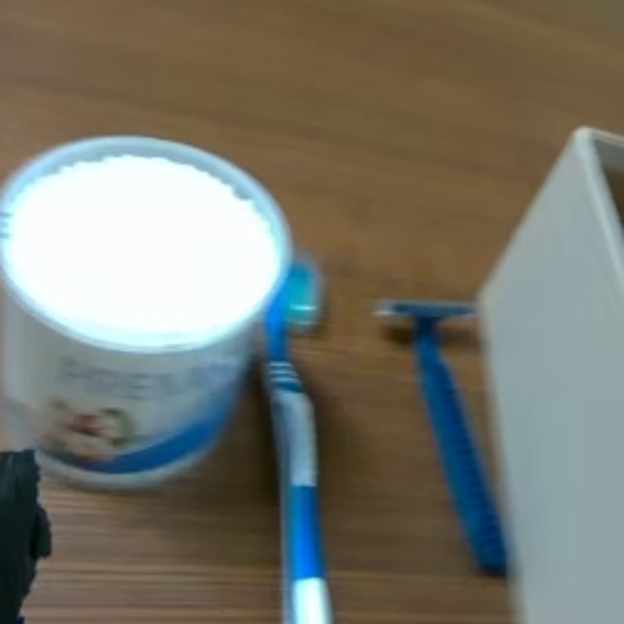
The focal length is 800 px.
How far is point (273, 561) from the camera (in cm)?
25.4
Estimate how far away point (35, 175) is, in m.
0.23
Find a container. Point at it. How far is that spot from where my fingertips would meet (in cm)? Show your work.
Where the fingertips would meet: pixel (422, 493), depth ≈ 9.5 cm
Container: pixel (119, 401), depth ≈ 21.9 cm
Ahead = object depth - fingertip depth = 21.9 - 9.5 = 12.4 cm
Right of the fingertips ≈ -8.5 cm
Down from the fingertips ≈ 1.9 cm
Total distance = √(ahead² + right² + down²) = √(12.4² + (-8.5)² + 1.9²) = 15.2 cm
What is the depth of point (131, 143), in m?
0.25
